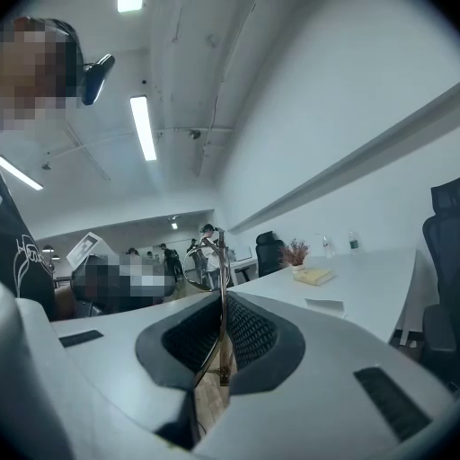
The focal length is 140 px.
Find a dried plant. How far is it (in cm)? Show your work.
Position in the image: (294, 252)
Endpoints: (285, 247), (305, 256)
Size in pixels = √((305 - 285)² + (256 - 247)²) = 22 px
True size ≈ 15.5 cm
Depth = focal length · true size / size in pixels = 140 · 15.5 / 22 = 98.6 cm
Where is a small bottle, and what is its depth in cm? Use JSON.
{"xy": [352, 242], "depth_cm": 84.9}
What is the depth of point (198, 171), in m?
3.336
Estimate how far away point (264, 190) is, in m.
1.718
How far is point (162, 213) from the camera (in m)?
3.096
